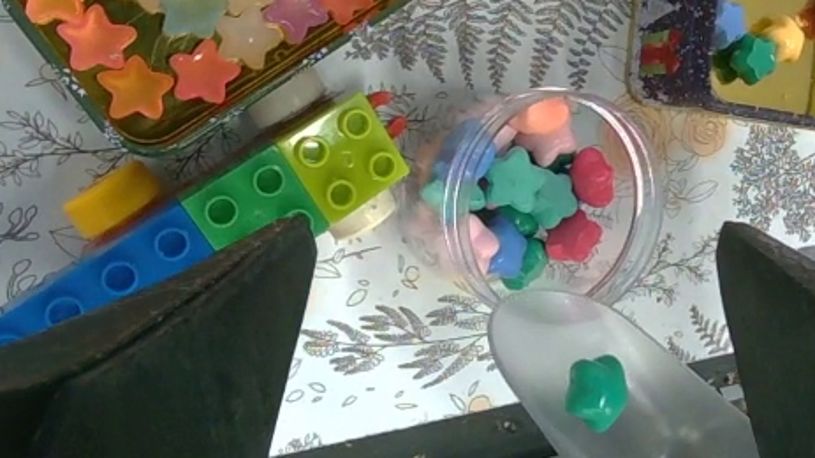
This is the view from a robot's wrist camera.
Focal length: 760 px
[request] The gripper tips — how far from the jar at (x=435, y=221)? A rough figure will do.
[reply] Estimated at 12cm.
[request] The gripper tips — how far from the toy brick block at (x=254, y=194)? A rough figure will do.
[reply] Estimated at 11cm.
